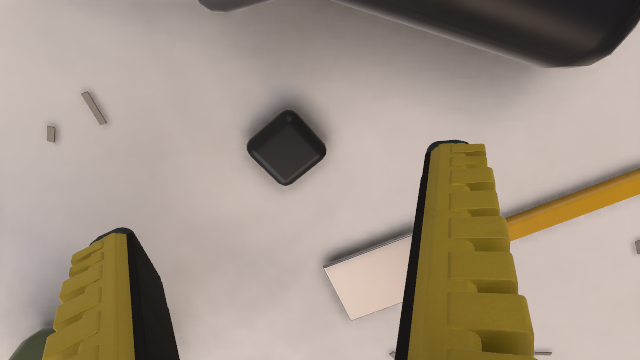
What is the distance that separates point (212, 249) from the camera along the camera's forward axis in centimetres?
23.6

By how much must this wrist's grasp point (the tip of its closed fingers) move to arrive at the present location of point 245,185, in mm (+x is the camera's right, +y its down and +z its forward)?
(-32, -11, 78)

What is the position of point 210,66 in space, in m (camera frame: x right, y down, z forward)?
(-0.055, -0.057, 0.186)

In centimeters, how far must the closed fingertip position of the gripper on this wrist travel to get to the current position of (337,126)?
8.3

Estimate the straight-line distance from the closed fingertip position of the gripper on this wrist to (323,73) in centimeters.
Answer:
8.9

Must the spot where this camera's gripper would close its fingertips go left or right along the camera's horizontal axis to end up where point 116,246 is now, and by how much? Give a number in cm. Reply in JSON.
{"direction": "left", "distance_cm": 5.4}

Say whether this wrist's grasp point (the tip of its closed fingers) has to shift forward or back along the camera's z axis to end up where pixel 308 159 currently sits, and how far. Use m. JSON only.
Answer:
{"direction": "forward", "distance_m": 0.061}

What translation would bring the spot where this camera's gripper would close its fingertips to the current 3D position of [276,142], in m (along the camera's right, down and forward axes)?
(-0.010, -0.034, 0.055)

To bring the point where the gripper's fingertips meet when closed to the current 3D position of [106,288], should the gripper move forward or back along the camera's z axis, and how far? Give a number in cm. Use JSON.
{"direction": "back", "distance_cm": 3.9}

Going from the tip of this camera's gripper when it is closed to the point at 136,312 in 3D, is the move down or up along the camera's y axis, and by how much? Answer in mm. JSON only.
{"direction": "down", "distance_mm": 19}

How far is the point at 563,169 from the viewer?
232 millimetres

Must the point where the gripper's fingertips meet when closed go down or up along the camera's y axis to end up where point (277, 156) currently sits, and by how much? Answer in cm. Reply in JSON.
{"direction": "up", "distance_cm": 2.7}

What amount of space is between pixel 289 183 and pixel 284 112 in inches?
1.57

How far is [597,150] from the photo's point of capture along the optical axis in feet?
0.750

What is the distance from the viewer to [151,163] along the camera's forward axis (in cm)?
20.6

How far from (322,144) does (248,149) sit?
40 mm

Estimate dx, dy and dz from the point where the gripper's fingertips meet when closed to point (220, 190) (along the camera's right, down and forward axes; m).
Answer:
(-0.046, -0.008, 0.078)

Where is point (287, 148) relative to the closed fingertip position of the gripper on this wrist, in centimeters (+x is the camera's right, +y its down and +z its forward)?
(-0.5, -3.1, 5.7)

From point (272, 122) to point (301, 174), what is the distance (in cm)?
3.3

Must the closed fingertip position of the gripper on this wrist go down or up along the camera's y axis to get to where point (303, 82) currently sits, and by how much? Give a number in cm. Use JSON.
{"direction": "up", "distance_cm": 6.5}
